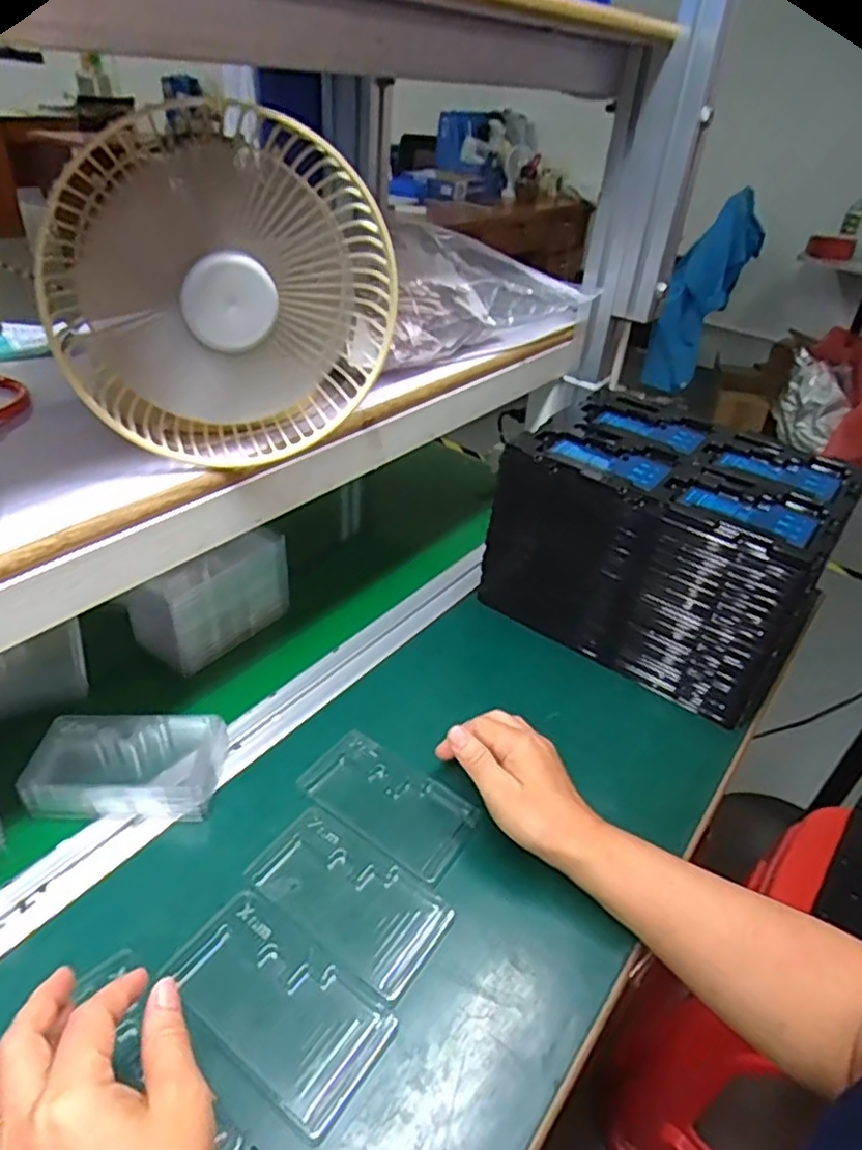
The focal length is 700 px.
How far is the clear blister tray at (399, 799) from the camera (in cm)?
52.7
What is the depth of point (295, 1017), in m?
0.402
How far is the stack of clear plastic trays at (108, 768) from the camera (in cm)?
51.3
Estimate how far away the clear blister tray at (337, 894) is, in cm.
46.4
